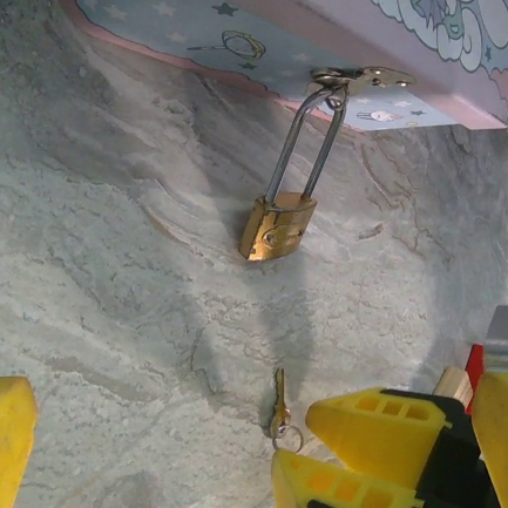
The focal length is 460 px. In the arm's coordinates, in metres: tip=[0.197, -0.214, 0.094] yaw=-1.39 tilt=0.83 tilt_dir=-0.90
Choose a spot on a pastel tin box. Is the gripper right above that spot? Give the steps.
Pastel tin box: at (216, 15)
Going straight down, the gripper lands at: (81, 317)
Offset right in the picture ≈ 0.018 m
Offset up in the picture ≈ 0.087 m
Picture right, in the arm's axes = (cos(yaw), sin(yaw)) = (cos(-1.39), sin(-1.39)) = (0.180, -0.984)
Picture up, in the arm's axes = (-sin(yaw), cos(yaw)) = (0.984, 0.180)
Move = offset right · picture right + offset up · picture up = 0.018 · (0.180, -0.984) + 0.087 · (0.984, 0.180) = (0.089, -0.002) m
New position = tip + move = (0.197, -0.214) + (0.089, -0.002) = (0.286, -0.216) m
Distance to move = √(0.089² + (-0.002)²) = 0.089 m
Lined up (within 0.02 m)? 0.089 ≥ 0.02, so no
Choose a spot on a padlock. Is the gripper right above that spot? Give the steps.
Padlock: at (277, 227)
Going straight down, the gripper lands at: (81, 317)
Offset right in the picture ≈ 0.073 m
Offset up in the picture ≈ 0.026 m
Picture right, in the arm's axes = (cos(yaw), sin(yaw)) = (cos(-1.39), sin(-1.39)) = (0.180, -0.984)
Picture up, in the arm's axes = (-sin(yaw), cos(yaw)) = (0.984, 0.180)
Move = offset right · picture right + offset up · picture up = 0.073 · (0.180, -0.984) + 0.026 · (0.984, 0.180) = (0.039, -0.067) m
New position = tip + move = (0.197, -0.214) + (0.039, -0.067) = (0.236, -0.281) m
Distance to move = √(0.039² + (-0.067)²) = 0.078 m
Lined up (within 0.02 m)? 0.078 ≥ 0.02, so no
